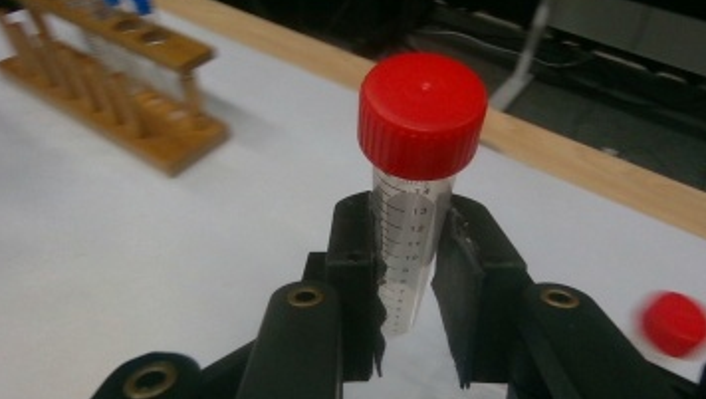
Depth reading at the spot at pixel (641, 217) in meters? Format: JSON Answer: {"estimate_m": 0.350}
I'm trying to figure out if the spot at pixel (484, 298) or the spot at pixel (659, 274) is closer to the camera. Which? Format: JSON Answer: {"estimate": "spot at pixel (484, 298)"}
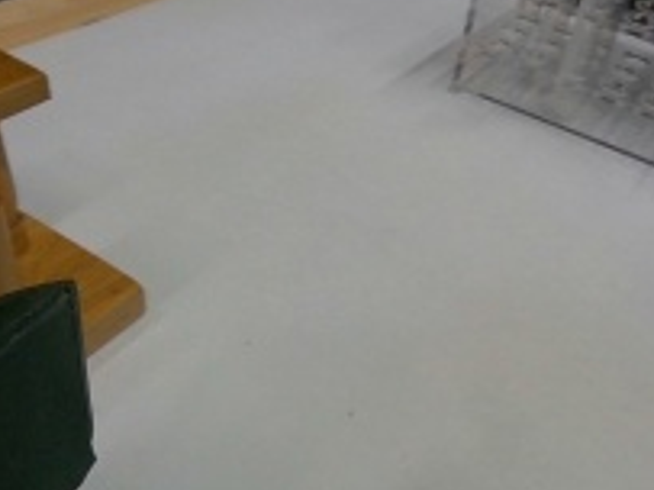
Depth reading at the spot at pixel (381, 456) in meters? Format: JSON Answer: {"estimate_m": 0.226}
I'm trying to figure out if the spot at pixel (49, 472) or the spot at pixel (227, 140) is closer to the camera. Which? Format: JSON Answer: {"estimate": "spot at pixel (49, 472)"}
